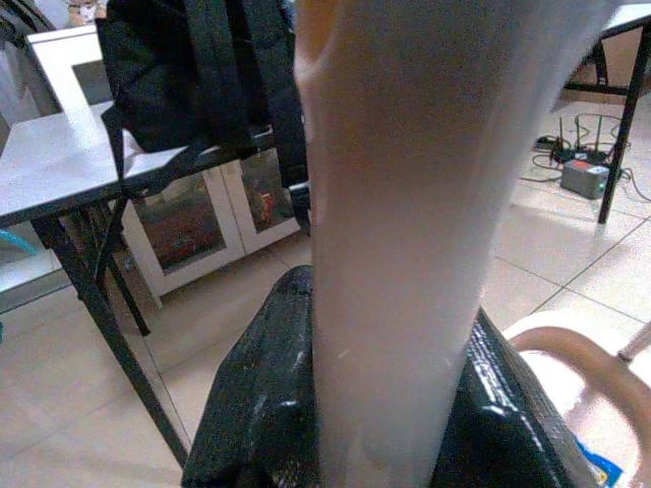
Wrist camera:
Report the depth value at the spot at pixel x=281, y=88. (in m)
Measured from the camera, the spot at pixel x=281, y=88 is 0.50 m away.
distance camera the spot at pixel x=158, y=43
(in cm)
Relative to the camera, the spot at pixel x=158, y=43 sits at a depth of 49 cm.
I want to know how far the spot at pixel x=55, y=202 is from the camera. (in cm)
The z-distance from the camera to the spot at pixel x=55, y=202 is 49 cm.
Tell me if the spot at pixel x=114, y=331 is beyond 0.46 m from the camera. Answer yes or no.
yes
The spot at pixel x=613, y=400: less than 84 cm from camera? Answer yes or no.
yes
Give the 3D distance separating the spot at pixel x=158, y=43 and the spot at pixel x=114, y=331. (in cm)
The real-world distance between the spot at pixel x=158, y=43 and the spot at pixel x=114, y=331 is approximately 45 cm.
